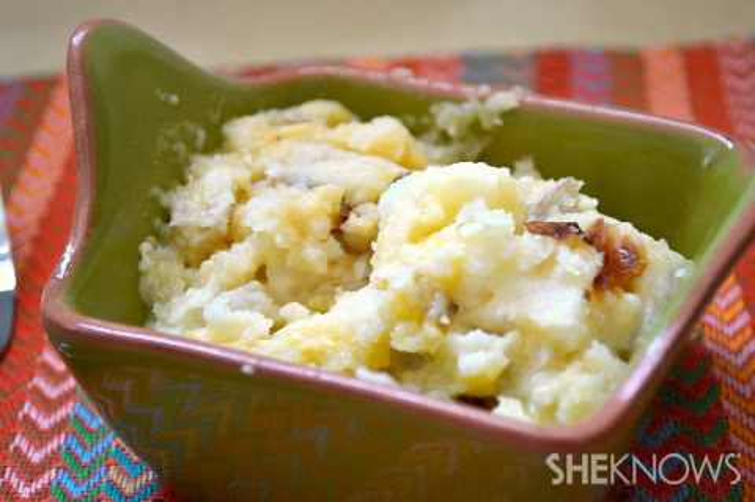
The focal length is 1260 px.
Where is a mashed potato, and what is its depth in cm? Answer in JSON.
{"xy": [405, 260], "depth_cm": 23.2}
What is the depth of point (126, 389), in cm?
22.6
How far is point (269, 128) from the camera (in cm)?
28.0
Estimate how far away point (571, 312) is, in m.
0.22
